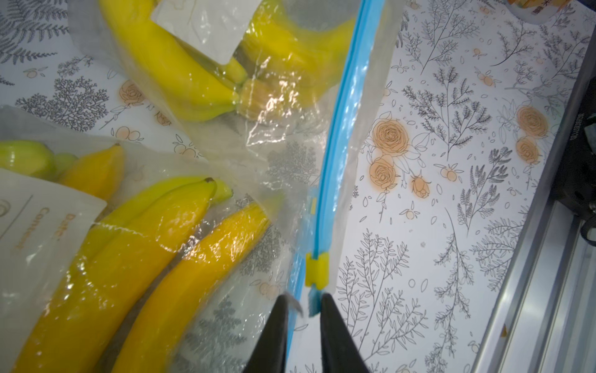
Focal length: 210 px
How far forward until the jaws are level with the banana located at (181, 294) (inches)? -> It's 0.8 in.
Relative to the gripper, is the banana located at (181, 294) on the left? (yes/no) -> yes
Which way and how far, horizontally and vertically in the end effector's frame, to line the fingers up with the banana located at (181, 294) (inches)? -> Shift 2.8 in to the left and 0.9 in down.
